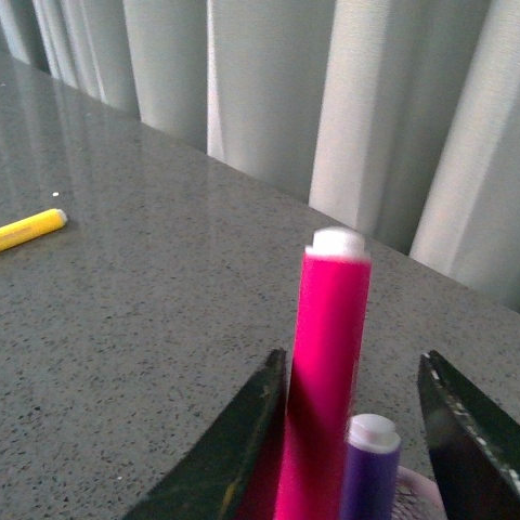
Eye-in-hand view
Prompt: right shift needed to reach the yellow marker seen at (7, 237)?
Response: Nope

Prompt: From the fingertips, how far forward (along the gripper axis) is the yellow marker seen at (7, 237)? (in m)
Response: Estimated 0.214m.

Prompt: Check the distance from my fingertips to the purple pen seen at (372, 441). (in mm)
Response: The purple pen seen at (372, 441) is 22mm away.

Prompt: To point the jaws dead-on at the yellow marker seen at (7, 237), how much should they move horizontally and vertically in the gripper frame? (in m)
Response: You'd move 0.238m to the left and 0.074m down.

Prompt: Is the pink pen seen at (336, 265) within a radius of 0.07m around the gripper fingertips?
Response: Yep

